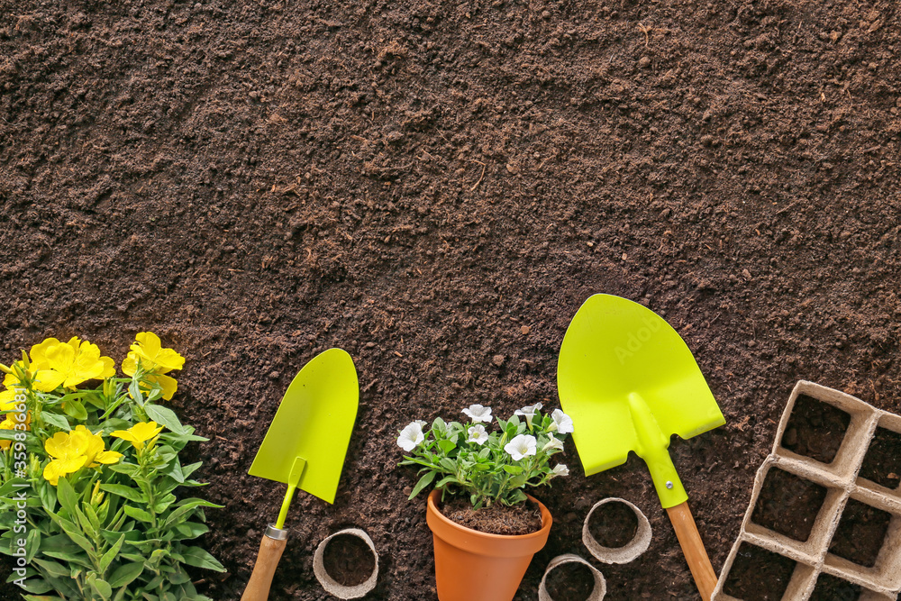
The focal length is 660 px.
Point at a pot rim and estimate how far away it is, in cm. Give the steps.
Pixel: (491, 535)
Opposite edges: (429, 512), (550, 529)
Size in the image = sqrt((550 - 429)^2 + (529 - 512)^2) = 122 px
Actual size: about 7.8 cm
Depth = focal length * actual size / size in the image = 660 * 7.8 / 122 = 42.2 cm
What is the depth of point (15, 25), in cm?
47.3
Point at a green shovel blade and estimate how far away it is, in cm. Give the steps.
Pixel: (631, 390)
Opposite edges: (591, 296), (681, 502)
Size in the image = sqrt((681 - 591)^2 + (502 - 296)^2) = 225 px
Actual size: about 15.3 cm
Depth = focal length * actual size / size in the image = 660 * 15.3 / 225 = 44.9 cm
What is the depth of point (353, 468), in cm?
46.1
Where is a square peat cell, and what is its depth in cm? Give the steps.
Pixel: (788, 505)
Opposite edges: (760, 491), (815, 517)
Size in the image = sqrt((815 - 760)^2 + (517 - 491)^2) = 61 px
Actual size: about 4.2 cm
Depth = focal length * actual size / size in the image = 660 * 4.2 / 61 = 45.4 cm
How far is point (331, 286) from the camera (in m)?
0.467
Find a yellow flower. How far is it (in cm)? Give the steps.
Pixel: (68, 363)
Opposite edges: (31, 365), (113, 362)
Size in the image = sqrt((113 - 31)^2 + (365 - 362)^2) = 82 px
Actual size: about 5.3 cm
Depth = focal length * actual size / size in the image = 660 * 5.3 / 82 = 42.7 cm
